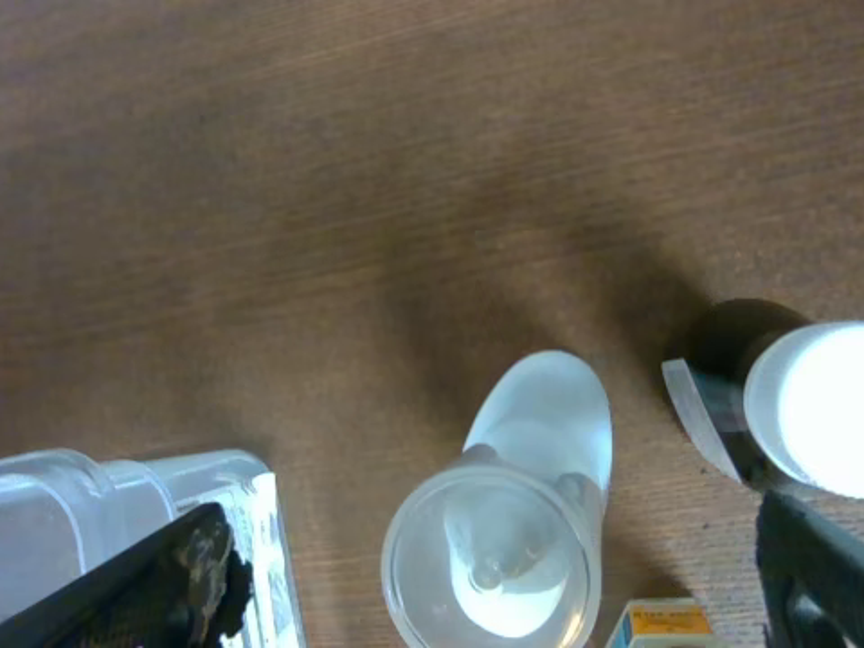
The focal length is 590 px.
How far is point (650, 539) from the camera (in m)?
0.205
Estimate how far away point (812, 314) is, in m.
0.202
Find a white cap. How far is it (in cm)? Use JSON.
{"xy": [854, 396], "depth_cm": 9.7}
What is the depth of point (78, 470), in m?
0.141
